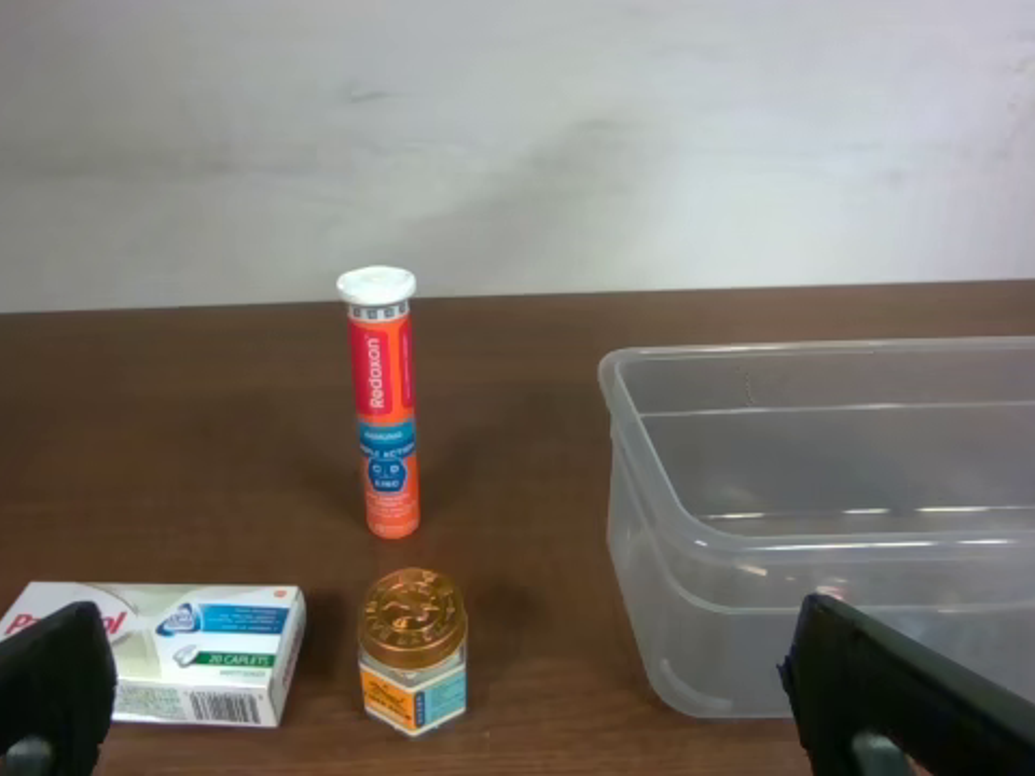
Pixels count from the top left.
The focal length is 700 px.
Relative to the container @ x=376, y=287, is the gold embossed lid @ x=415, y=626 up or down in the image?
down
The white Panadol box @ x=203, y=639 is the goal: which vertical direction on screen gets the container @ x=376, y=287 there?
down
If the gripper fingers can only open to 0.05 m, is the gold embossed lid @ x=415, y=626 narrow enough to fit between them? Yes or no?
yes
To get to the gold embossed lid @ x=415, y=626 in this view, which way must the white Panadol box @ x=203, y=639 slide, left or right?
right
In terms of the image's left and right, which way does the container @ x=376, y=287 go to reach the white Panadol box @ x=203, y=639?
left
